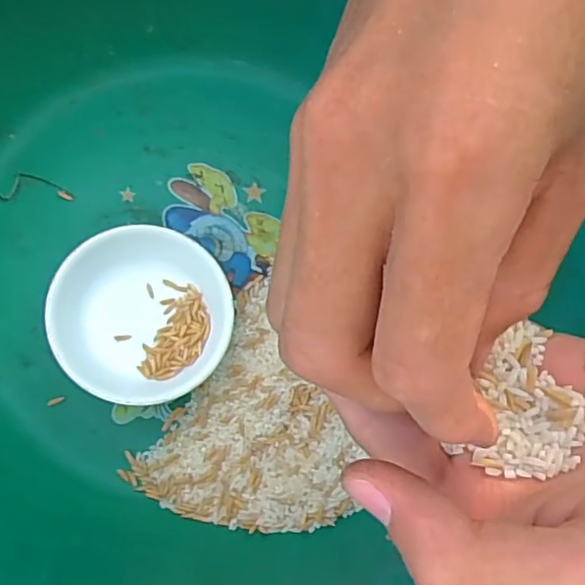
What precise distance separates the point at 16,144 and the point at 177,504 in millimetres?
204

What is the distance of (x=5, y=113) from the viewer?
0.306 m

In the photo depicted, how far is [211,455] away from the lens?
0.980ft

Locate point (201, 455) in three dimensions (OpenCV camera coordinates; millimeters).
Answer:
(-46, 82, 299)

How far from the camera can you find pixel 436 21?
0.107m

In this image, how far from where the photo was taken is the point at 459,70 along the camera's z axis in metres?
0.101

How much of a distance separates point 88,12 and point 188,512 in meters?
0.257

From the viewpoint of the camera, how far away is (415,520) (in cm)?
12.6

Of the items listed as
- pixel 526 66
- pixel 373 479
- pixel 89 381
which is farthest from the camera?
pixel 89 381

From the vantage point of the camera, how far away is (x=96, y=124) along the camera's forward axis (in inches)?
12.75

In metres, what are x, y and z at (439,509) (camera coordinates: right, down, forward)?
(0.032, 0.047, 0.128)

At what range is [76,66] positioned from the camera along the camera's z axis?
1.042 feet

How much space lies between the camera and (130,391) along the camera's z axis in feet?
0.911

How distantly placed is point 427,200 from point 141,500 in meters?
0.244

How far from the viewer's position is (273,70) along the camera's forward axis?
1.125 feet

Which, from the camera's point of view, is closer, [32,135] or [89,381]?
[89,381]

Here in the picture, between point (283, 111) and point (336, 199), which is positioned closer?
point (336, 199)

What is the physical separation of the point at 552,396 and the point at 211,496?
18.4 centimetres

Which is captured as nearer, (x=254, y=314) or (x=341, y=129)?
(x=341, y=129)

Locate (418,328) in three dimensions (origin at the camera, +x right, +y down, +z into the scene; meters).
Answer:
(0.024, 0.007, 0.111)

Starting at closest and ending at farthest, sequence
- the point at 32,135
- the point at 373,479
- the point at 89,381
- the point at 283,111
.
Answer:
1. the point at 373,479
2. the point at 89,381
3. the point at 32,135
4. the point at 283,111

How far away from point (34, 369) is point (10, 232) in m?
0.073

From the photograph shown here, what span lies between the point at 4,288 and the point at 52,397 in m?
0.062
